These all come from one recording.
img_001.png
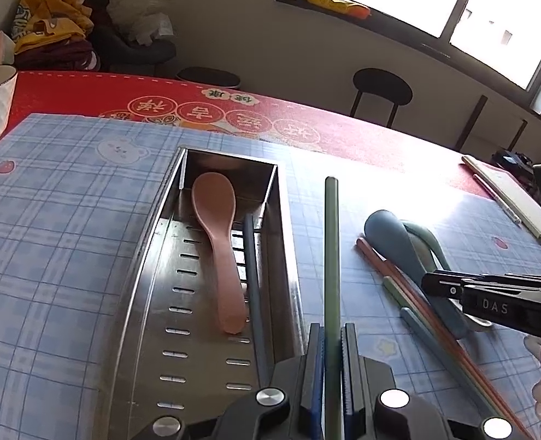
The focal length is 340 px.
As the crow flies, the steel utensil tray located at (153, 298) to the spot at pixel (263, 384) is 8.8 cm.
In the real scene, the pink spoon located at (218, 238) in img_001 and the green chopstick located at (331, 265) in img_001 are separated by 11.9 cm, point to point.
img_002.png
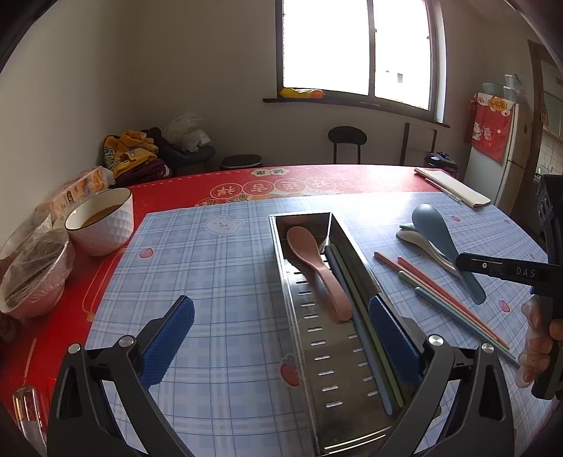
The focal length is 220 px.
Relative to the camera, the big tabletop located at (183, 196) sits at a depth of 45.4 cm.
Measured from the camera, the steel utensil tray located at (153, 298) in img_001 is 20.5 cm away.
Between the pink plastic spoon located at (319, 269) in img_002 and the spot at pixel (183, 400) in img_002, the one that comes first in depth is the spot at pixel (183, 400) in img_002.
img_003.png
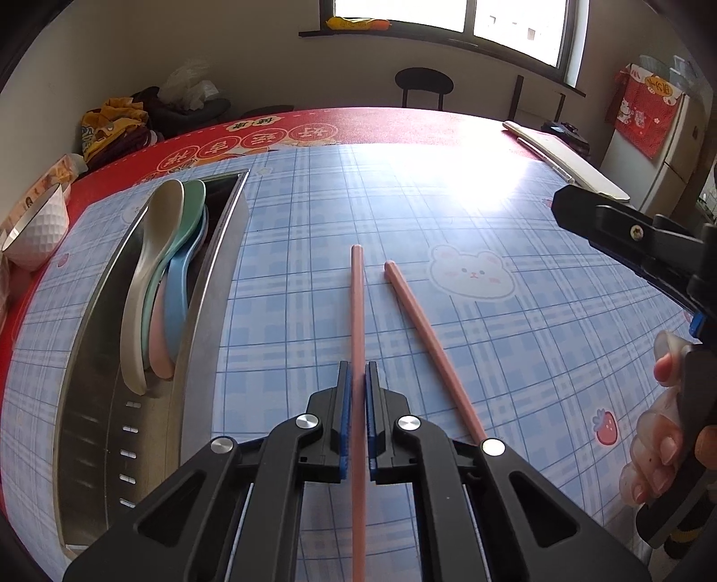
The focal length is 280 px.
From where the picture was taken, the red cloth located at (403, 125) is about 37.0 cm away.
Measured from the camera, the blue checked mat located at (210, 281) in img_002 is 25.3 cm away.
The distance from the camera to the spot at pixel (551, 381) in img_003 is 13.2 cm.
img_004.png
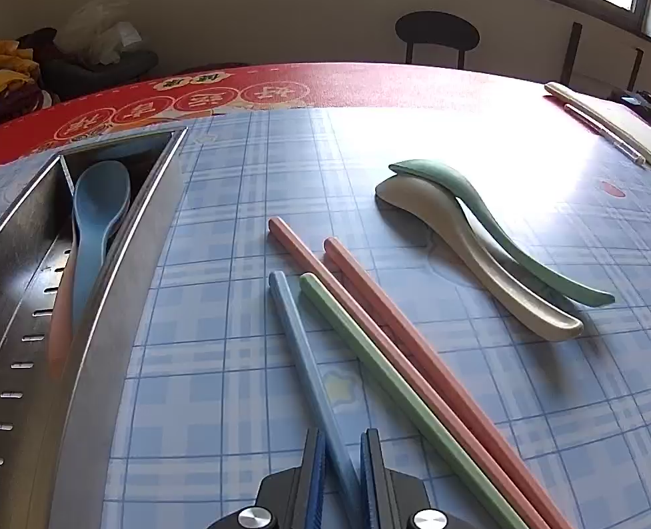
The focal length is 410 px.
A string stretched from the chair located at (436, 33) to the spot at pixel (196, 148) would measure 105.1 cm.
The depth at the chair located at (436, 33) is 105.3 cm.
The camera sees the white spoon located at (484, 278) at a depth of 18.3 cm.
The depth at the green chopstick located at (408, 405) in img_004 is 13.2 cm.
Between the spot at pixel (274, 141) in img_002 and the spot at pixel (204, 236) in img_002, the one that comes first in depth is the spot at pixel (204, 236) in img_002.
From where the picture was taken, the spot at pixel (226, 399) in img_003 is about 12.7 cm away.
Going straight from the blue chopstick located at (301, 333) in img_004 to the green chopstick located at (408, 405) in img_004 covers 5.0 cm.
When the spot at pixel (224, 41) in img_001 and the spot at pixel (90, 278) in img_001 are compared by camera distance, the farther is the spot at pixel (224, 41) in img_001.
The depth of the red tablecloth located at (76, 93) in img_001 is 44.2 cm.
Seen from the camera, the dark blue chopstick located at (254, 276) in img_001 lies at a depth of 23.7 cm.
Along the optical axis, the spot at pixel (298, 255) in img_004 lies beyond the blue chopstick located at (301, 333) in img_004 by 3.5 cm.
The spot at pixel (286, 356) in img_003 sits 14.4 cm from the camera.
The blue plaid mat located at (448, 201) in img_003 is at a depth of 23.7 cm.
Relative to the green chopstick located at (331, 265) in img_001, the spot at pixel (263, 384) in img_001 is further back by 3.5 cm.
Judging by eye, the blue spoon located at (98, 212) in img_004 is 20.3 cm from the camera.
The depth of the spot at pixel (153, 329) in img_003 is 12.9 cm.
